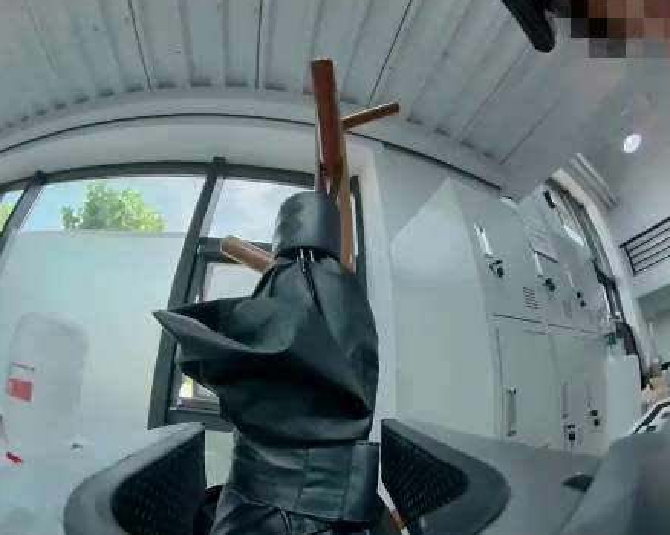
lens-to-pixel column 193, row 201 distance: 50.4 inches
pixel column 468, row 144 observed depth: 66.3 inches
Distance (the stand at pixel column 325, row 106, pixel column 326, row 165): 1.9 inches
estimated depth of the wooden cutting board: Not in this picture
